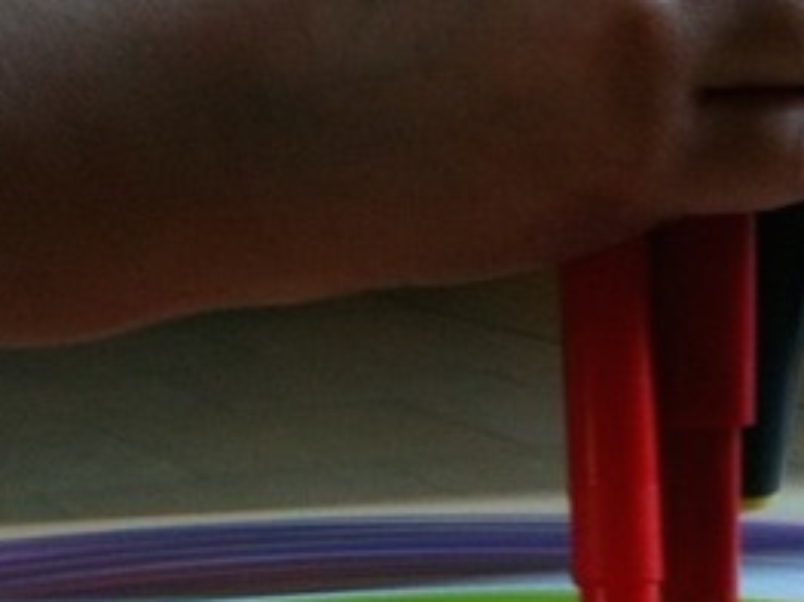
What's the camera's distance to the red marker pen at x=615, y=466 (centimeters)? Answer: 69.1 cm or so.
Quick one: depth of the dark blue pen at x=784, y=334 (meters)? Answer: I'd estimate 0.714 m.
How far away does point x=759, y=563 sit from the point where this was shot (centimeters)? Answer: Approximately 87.9 cm.
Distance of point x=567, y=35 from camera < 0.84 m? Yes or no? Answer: Yes
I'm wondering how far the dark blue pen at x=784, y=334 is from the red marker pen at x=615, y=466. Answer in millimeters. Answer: 44 mm
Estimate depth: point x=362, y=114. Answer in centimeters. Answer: 63.0 cm or so.
